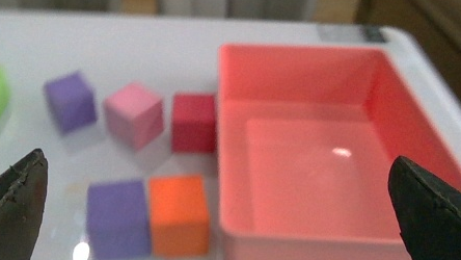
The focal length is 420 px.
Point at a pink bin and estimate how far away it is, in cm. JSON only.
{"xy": [316, 121], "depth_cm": 58.6}
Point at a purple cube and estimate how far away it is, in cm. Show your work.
Position in the image: (117, 219)
Edge pixels: (113, 183), (121, 258)
Span in the image = √((121 − 113)² + (258 − 183)²) = 75 px
Real span ≈ 7.7 cm
Distance from the camera = focal length × real span ÷ span in the image = 420 × 7.7 ÷ 75 = 43.1 cm
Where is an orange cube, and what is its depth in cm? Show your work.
Position in the image: (178, 202)
Edge pixels: (149, 218), (207, 214)
Span in the image = √((207 − 149)² + (218 − 214)²) = 58 px
Real span ≈ 5.8 cm
Distance from the camera = focal length × real span ÷ span in the image = 420 × 5.8 ÷ 58 = 42.0 cm
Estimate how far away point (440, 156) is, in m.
0.448
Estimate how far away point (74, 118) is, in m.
0.569
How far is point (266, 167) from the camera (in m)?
0.515
